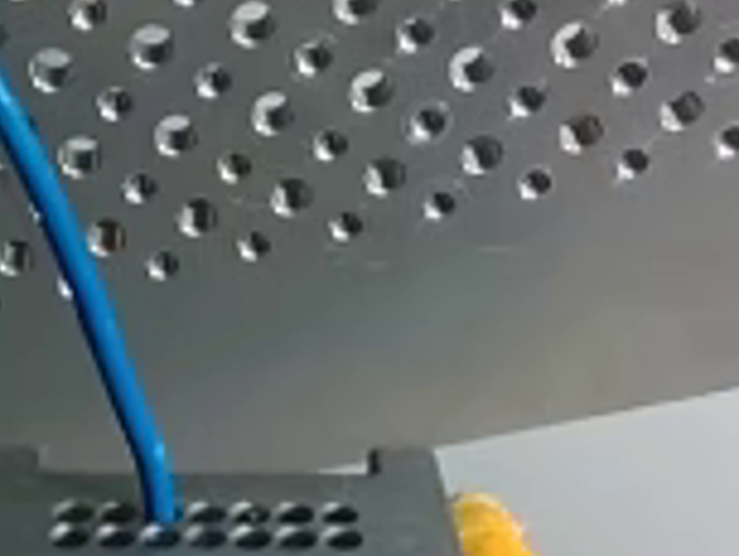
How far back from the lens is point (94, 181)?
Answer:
29.1 cm
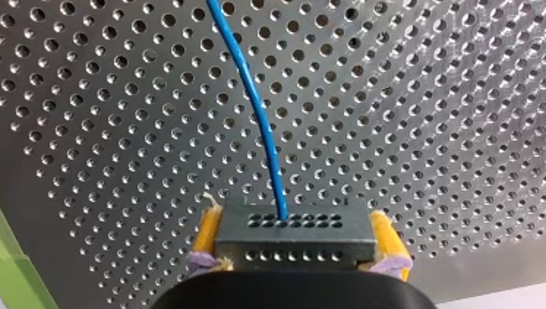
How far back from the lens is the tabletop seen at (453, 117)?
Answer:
33.2 cm
